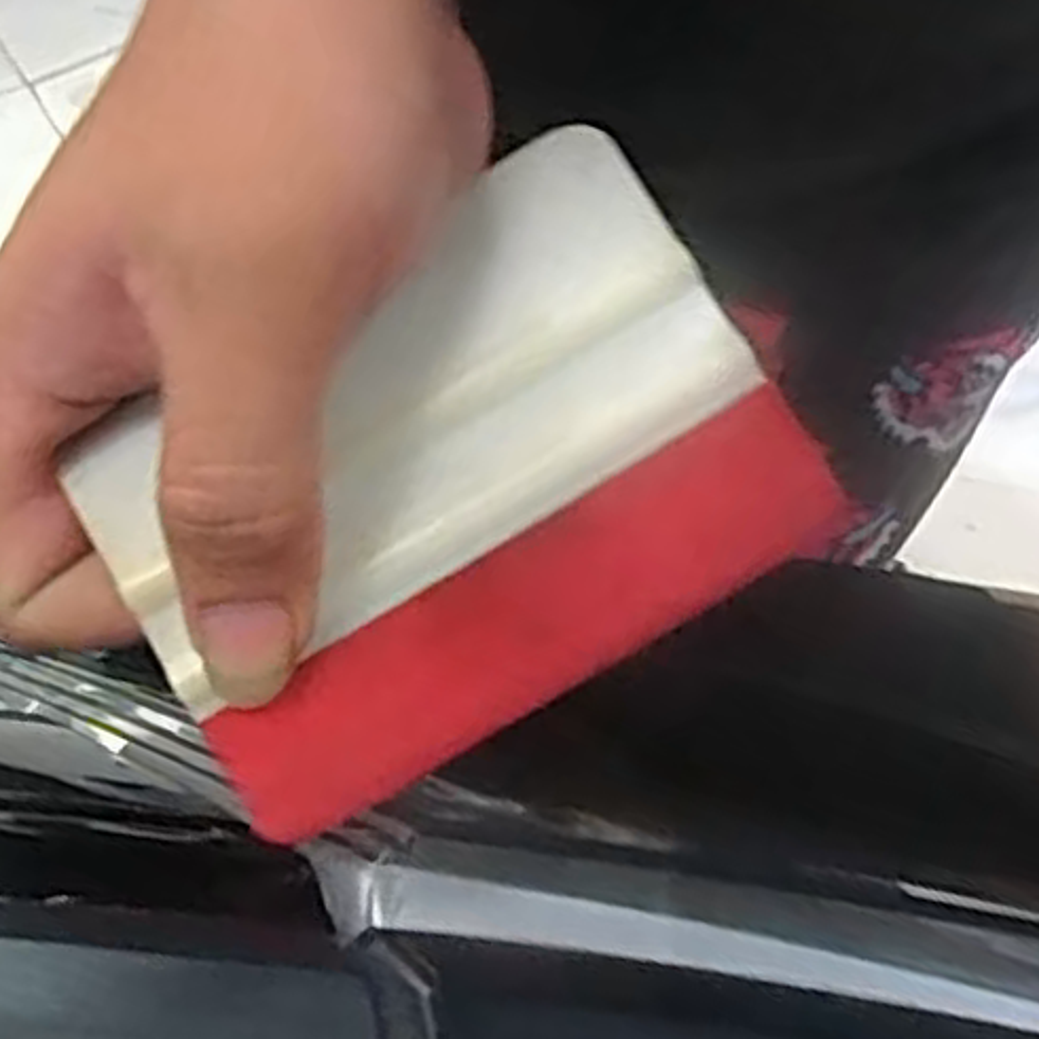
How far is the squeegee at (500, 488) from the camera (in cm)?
20.1
